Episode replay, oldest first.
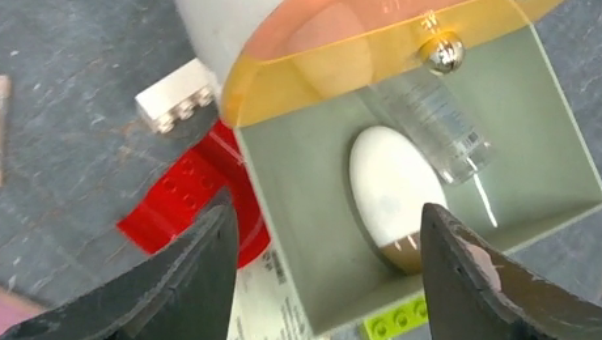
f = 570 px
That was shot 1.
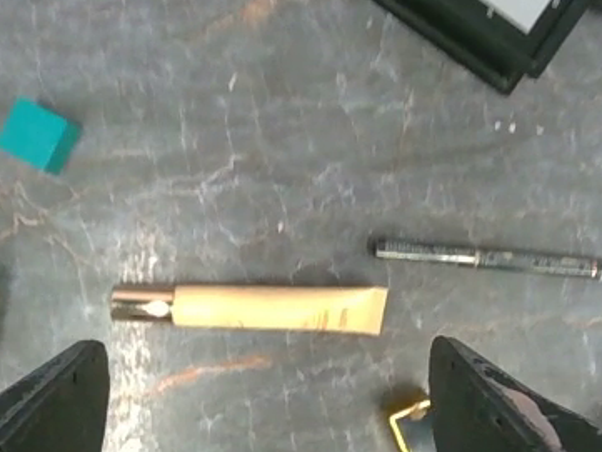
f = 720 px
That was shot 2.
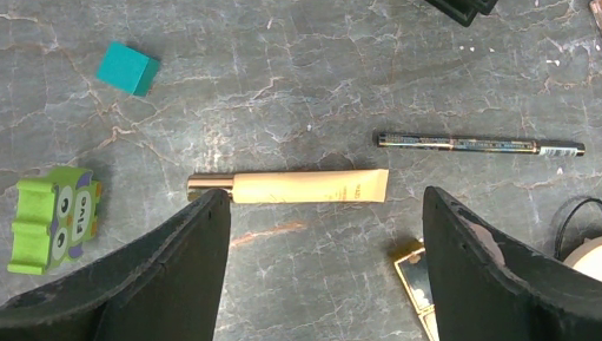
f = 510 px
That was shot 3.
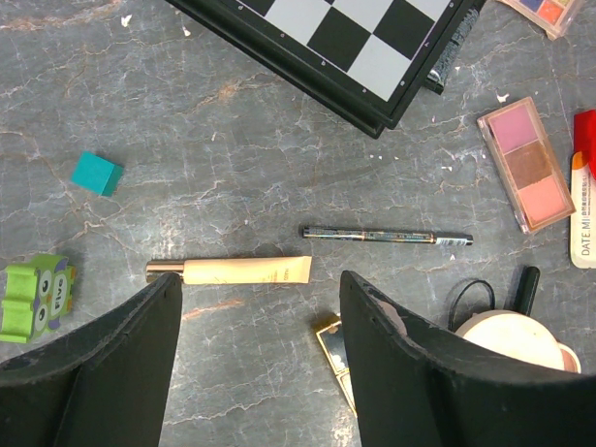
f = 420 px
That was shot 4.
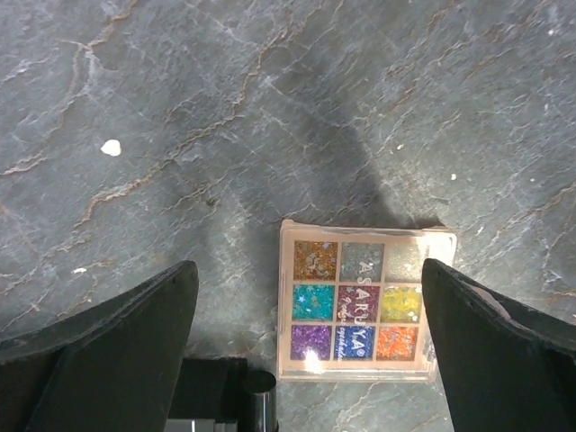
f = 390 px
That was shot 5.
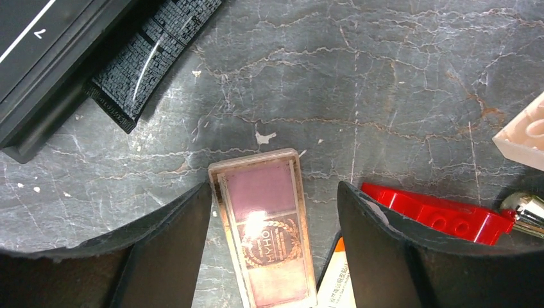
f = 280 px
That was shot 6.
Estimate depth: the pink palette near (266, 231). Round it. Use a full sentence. From the lens, the pink palette near (266, 231) is about 16 centimeters away.
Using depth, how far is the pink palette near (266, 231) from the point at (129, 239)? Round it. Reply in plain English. Straight-line distance, the pink palette near (266, 231) to the point at (129, 239): 9 centimeters.
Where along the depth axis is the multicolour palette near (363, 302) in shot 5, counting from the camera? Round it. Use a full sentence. From the lens, the multicolour palette near (363, 302) in shot 5 is about 17 centimeters away.
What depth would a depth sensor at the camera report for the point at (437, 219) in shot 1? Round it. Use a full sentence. The point at (437, 219) in shot 1 is at a depth of 13 centimeters.
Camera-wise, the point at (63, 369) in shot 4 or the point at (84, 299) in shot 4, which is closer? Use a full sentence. Of the point at (63, 369) in shot 4 and the point at (84, 299) in shot 4, the shallower in depth is the point at (63, 369) in shot 4.
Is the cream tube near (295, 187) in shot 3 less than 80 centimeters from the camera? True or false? true
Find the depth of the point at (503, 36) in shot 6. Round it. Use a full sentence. The distance from the camera to the point at (503, 36) in shot 6 comes out to 15 centimeters.
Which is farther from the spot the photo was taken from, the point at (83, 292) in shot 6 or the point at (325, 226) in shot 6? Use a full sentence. Comparing how far the point at (83, 292) in shot 6 and the point at (325, 226) in shot 6 are from the camera, the farther is the point at (325, 226) in shot 6.
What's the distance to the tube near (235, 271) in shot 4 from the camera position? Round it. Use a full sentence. The depth of the tube near (235, 271) in shot 4 is 32 centimeters.
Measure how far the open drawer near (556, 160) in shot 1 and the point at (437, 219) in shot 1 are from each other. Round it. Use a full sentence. The Euclidean distance from the open drawer near (556, 160) in shot 1 to the point at (437, 219) in shot 1 measures 28 centimeters.
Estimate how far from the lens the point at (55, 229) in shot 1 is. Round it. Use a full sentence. Along the camera's viewing axis, the point at (55, 229) in shot 1 is 36 centimeters out.
